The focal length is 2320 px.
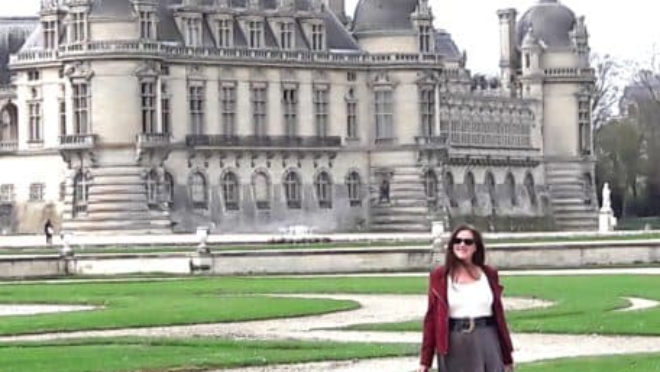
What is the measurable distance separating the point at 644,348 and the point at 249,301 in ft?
43.4

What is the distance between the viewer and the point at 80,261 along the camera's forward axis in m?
60.7

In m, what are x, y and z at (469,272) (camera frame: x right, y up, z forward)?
(1.04, -0.65, 17.31)

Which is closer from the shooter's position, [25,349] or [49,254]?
[25,349]

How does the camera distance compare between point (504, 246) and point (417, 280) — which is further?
point (504, 246)

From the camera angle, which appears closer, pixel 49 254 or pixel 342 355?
pixel 342 355

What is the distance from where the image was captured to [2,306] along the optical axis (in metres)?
43.0

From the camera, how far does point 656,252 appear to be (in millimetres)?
63405

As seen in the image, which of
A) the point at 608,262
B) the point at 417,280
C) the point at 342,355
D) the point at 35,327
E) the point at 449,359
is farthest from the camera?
the point at 608,262

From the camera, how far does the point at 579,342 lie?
3169 cm

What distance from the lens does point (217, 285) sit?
50.4 m

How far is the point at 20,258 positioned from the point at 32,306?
16.0 metres

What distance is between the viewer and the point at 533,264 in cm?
6164

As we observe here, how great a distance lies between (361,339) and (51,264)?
91.0ft

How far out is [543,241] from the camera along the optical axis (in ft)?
243

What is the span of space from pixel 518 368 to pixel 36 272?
32.5 metres

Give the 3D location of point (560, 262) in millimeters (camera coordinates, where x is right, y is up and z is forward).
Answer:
(6171, -2049, 61893)

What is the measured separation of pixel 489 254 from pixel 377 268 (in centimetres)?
360

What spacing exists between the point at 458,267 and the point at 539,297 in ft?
84.9

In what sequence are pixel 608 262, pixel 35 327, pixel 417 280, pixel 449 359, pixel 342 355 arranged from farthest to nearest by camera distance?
pixel 608 262, pixel 417 280, pixel 35 327, pixel 342 355, pixel 449 359

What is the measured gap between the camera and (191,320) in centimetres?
3701

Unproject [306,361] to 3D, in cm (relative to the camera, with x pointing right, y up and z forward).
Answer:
(-30, -220, 2921)

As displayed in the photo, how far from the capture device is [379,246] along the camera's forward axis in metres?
68.6
